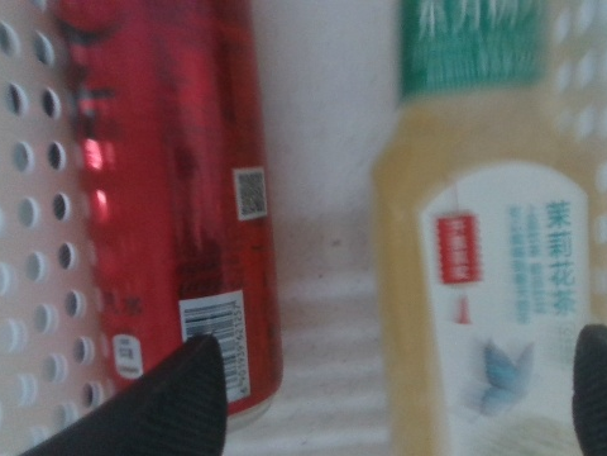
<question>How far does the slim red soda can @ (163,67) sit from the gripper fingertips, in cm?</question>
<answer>It measures 11.1 cm.</answer>
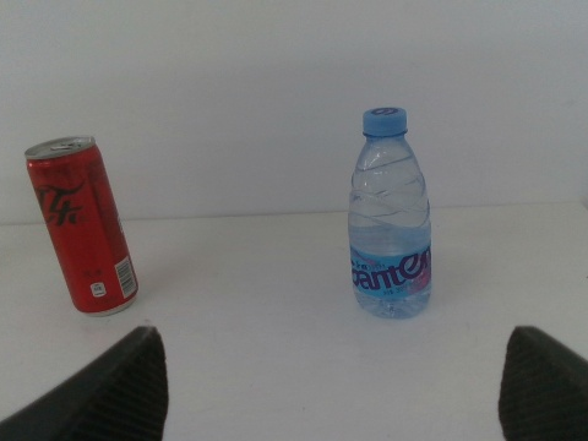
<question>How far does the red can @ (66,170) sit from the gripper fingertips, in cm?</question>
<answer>It measures 36.4 cm.</answer>
